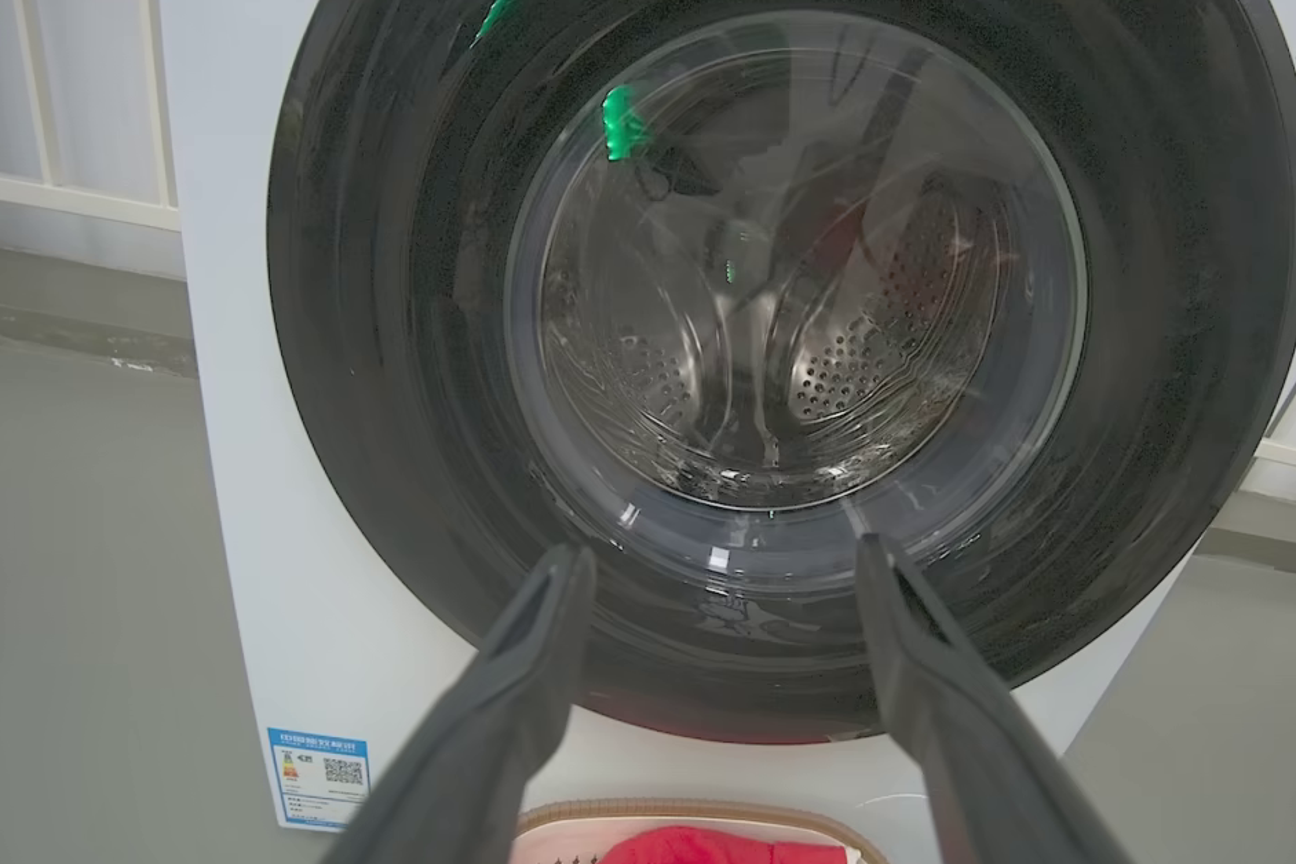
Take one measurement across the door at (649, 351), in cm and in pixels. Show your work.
Real size ≈ 44.5 cm
Endpoints: (280, 351), (1292, 351)
Size in the image = 1292 − 280 = 1012 px
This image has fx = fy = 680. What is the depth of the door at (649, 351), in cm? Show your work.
Distance from the camera = focal length × real size ÷ size in the image = 680 × 44.5 ÷ 1012 = 29.9 cm
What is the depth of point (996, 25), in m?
0.251
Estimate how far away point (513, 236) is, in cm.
30.2
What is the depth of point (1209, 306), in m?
0.294
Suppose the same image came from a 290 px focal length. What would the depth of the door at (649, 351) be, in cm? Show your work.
Distance from the camera = focal length × real size ÷ size in the image = 290 × 44.5 ÷ 1012 = 12.8 cm
